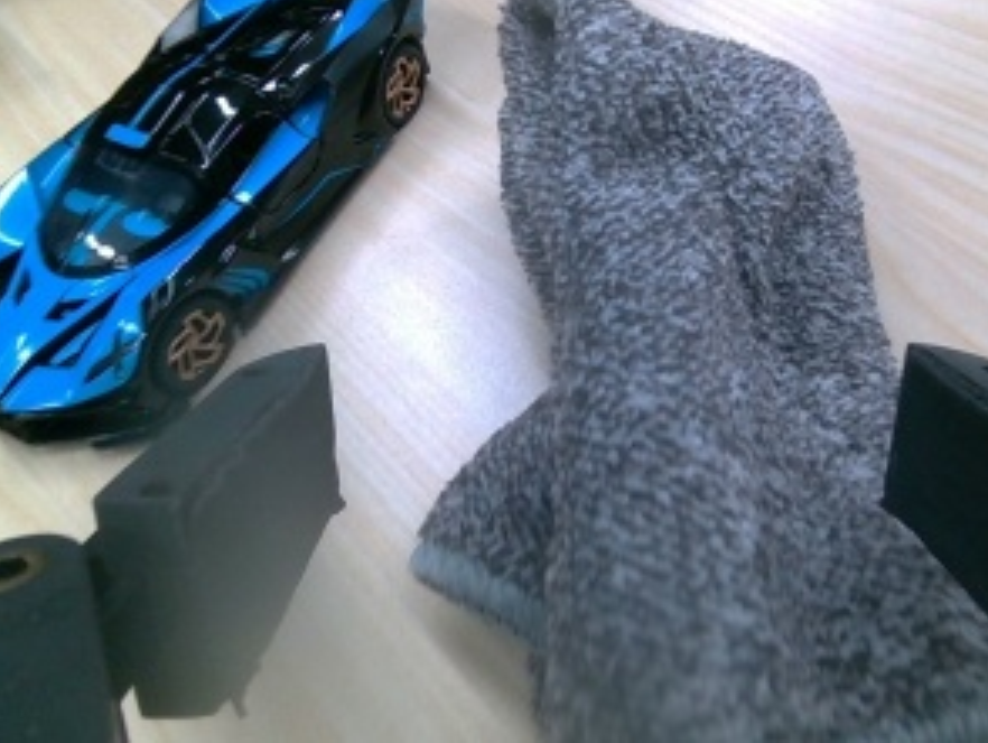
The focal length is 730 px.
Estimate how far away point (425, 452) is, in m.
0.155
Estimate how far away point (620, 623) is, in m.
0.080
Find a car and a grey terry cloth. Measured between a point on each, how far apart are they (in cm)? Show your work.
Car: pixel (115, 263), depth ≈ 15.8 cm
Grey terry cloth: pixel (660, 526), depth ≈ 8.5 cm
Gap across the image ≈ 11.3 cm
Depth gap = 15.8 - 8.5 = 7.3 cm
Total distance = √(gap across the image² + depth gap²) = √(11.3² + 7.3²) = 13.5 cm
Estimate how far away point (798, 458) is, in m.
0.115
